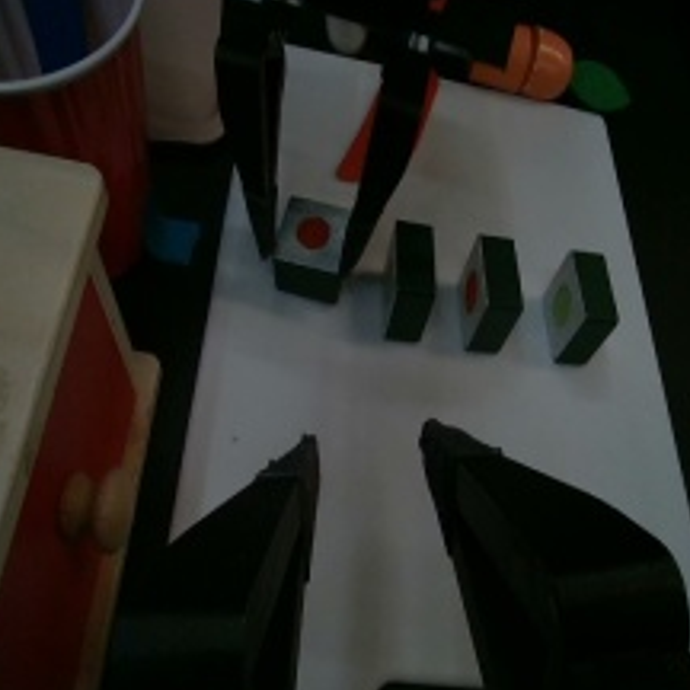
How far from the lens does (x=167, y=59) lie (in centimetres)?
33.9

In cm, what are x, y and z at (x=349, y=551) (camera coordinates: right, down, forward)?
(0.2, 7.3, 22.8)

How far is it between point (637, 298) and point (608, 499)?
11.1 centimetres

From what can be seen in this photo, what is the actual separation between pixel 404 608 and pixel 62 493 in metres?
0.14

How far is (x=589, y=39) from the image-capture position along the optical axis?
16.21 inches

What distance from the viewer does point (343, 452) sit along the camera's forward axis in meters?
0.25

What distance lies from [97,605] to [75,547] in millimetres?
33

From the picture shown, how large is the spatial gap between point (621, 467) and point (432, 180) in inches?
6.82

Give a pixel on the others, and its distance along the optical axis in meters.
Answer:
(493, 295), 0.248 meters

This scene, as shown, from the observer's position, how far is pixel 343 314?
0.28 metres

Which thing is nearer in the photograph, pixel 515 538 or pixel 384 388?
pixel 515 538

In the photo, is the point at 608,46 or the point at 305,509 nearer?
the point at 305,509

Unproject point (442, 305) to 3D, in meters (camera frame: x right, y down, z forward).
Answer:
(0.057, -0.017, 0.288)

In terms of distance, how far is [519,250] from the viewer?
311 millimetres

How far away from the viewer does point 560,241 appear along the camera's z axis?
1.045 feet

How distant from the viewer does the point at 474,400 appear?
266mm

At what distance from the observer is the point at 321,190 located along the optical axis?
1.018 ft

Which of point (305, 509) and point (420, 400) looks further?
point (420, 400)
